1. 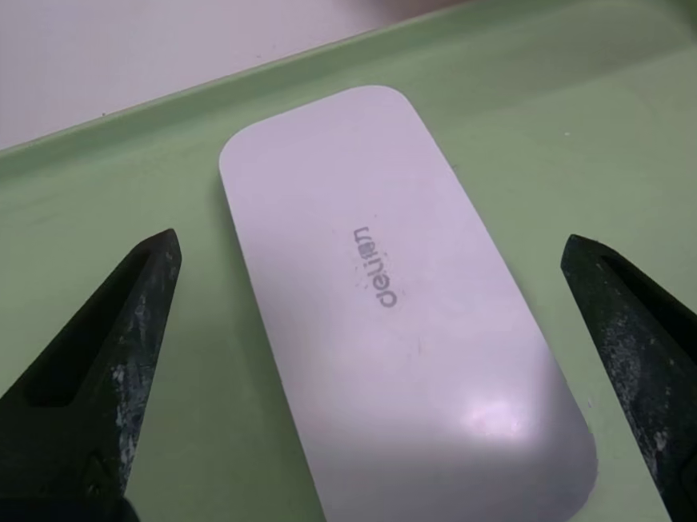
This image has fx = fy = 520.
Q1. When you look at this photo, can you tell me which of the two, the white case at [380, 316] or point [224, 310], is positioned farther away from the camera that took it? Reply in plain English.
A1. Given the white case at [380, 316] and point [224, 310], the farther one from the lens is point [224, 310].

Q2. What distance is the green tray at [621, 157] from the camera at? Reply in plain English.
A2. The green tray at [621, 157] sits 17.0 centimeters from the camera.

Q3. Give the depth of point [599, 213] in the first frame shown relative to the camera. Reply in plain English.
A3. The depth at point [599, 213] in the first frame shown is 16.2 centimeters.

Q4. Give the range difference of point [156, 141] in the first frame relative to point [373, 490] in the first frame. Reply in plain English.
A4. The offset in depth of point [156, 141] in the first frame relative to point [373, 490] in the first frame is 8.2 centimeters.

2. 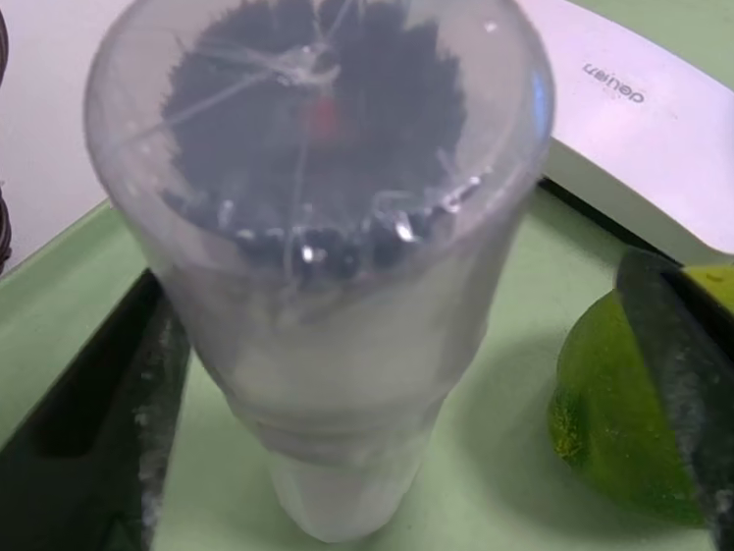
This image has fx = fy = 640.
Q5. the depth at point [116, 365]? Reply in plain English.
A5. The distance from the camera to point [116, 365] is 8.7 centimeters.

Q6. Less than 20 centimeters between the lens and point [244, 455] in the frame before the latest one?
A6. yes

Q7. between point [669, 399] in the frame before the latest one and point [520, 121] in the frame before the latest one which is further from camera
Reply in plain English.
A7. Of point [669, 399] in the frame before the latest one and point [520, 121] in the frame before the latest one, the camera is farther from point [520, 121] in the frame before the latest one.

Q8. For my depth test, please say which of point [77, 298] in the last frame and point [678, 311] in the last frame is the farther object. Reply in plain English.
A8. For point [77, 298] in the last frame versus point [678, 311] in the last frame, the deeper object is point [77, 298] in the last frame.

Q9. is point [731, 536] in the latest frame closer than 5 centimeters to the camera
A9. no

